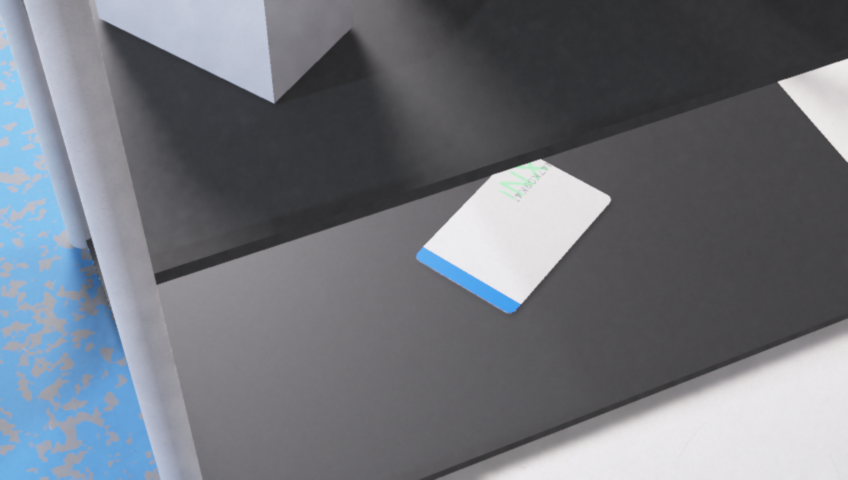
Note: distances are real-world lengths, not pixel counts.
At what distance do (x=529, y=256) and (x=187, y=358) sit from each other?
0.527 ft

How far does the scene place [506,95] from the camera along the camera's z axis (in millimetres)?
420

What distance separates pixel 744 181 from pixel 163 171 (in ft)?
1.099

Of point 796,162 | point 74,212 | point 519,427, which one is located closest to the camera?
point 519,427

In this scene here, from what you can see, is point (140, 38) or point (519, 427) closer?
point (140, 38)

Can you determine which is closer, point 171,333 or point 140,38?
point 140,38

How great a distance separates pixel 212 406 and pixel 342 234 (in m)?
0.107

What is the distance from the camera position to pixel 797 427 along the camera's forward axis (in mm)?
558

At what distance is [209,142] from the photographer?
0.405 meters

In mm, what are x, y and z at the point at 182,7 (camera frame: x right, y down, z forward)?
(-75, -72, 408)

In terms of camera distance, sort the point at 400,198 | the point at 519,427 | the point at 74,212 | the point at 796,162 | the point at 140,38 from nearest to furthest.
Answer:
the point at 400,198
the point at 140,38
the point at 519,427
the point at 74,212
the point at 796,162

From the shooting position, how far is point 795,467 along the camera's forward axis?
54.6 cm

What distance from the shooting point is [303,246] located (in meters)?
0.609

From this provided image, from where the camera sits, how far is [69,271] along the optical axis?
1.984 ft

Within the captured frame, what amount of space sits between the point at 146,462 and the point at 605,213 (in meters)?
0.239

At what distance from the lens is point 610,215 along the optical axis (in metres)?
0.623

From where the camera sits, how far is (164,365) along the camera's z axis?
39.6 centimetres

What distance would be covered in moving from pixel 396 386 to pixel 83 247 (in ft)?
0.543

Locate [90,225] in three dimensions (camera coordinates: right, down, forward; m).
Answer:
(-0.087, -0.004, 0.345)

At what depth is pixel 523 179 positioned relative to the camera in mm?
636

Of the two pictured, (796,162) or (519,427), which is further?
(796,162)

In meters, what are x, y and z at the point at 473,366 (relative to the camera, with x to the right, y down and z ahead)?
(0.021, 0.054, 0.568)

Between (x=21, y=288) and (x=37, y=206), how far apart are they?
49 mm
